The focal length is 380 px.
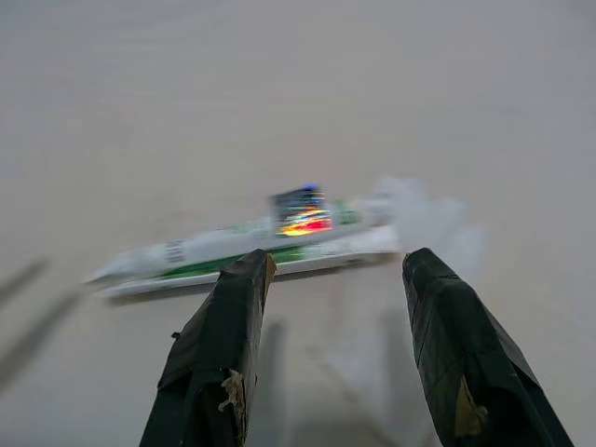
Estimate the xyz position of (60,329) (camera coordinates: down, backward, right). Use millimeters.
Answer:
(51, -176, -109)

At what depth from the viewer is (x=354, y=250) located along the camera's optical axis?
0.560 feet

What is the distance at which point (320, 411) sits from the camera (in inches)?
5.40

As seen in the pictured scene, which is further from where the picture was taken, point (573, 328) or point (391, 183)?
point (391, 183)

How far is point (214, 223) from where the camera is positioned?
20.6 cm

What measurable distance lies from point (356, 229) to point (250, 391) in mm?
110

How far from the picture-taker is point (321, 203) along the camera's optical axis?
7.16 inches

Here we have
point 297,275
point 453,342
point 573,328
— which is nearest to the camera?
point 453,342

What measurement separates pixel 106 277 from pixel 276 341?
3.59 inches

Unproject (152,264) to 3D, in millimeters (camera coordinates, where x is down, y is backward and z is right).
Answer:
(21, -179, -68)

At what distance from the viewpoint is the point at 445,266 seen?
9.3cm

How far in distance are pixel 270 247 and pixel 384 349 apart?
0.221ft

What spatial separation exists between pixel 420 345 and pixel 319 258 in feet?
0.281

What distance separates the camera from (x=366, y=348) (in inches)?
5.72

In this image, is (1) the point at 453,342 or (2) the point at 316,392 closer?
(1) the point at 453,342

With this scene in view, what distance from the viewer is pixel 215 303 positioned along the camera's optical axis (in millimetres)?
76

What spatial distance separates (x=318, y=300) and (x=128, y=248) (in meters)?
0.108

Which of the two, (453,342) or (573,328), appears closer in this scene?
(453,342)

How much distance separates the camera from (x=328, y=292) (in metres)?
0.165

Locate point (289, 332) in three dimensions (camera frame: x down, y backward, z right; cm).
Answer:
(4.7, -15.7, -0.4)

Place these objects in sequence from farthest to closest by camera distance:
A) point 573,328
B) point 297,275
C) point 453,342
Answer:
1. point 297,275
2. point 573,328
3. point 453,342

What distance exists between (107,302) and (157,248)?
36 millimetres

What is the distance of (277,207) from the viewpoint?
0.603 feet
